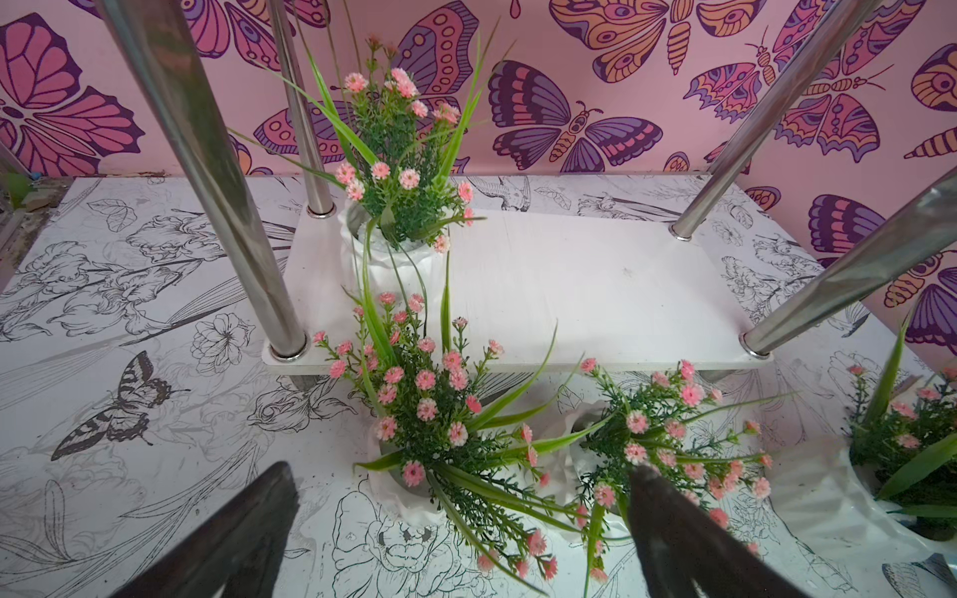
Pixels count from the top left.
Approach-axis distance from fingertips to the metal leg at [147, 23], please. About 3.1 inches
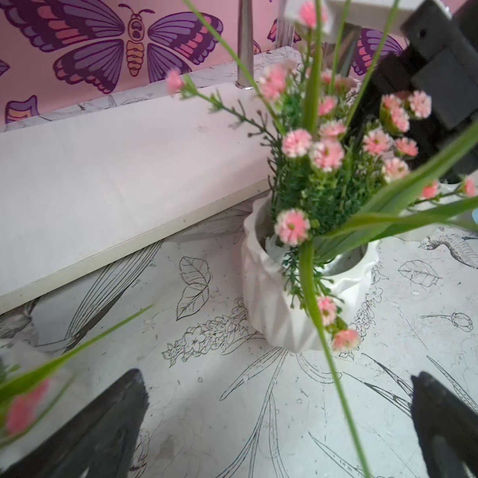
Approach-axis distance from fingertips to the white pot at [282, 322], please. About 3.1 inches
